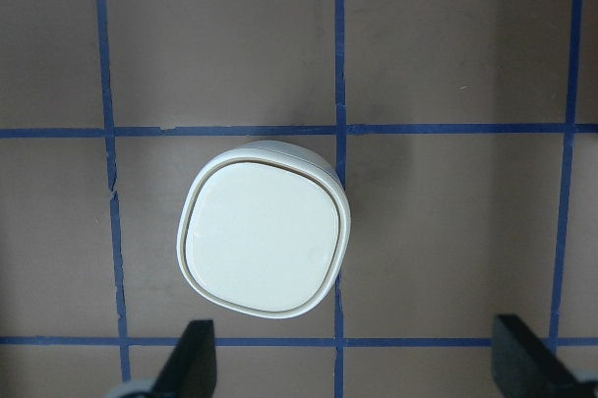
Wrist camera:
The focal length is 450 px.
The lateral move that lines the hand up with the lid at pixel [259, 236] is 0.058 meters to the left.
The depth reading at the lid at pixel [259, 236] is 0.352 meters.
